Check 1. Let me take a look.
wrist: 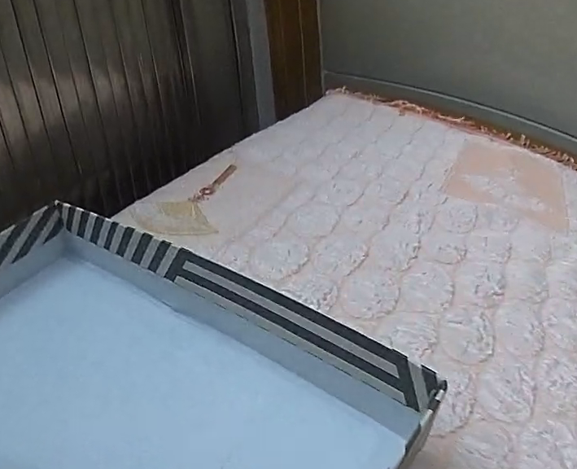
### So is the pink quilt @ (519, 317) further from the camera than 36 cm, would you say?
nope

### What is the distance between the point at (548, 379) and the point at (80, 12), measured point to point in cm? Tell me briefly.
Around 45.8 cm, point to point.

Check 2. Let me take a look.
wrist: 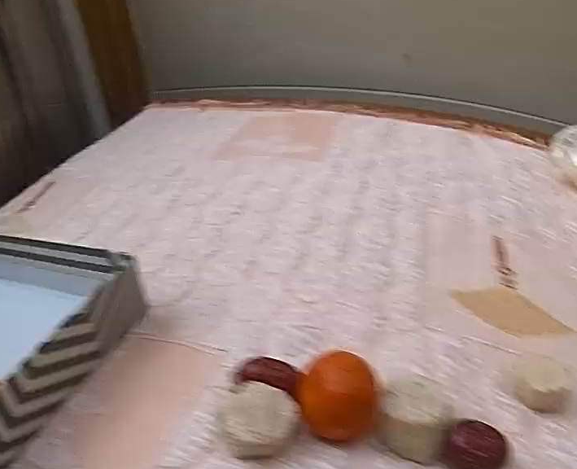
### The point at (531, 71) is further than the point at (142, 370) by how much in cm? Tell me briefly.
Depth difference is 40.1 cm.

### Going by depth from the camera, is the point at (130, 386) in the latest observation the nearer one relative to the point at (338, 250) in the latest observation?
yep

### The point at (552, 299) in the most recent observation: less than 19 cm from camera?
nope

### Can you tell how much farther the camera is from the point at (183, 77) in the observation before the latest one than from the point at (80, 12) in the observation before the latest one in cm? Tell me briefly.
by 14.3 cm

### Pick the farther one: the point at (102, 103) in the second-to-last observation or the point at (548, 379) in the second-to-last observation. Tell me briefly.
Probably the point at (102, 103) in the second-to-last observation.

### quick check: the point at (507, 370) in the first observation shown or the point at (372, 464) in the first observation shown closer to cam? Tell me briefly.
The point at (372, 464) in the first observation shown.

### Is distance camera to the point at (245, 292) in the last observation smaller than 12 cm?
nope

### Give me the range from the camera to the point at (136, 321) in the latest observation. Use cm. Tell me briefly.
25.2 cm.

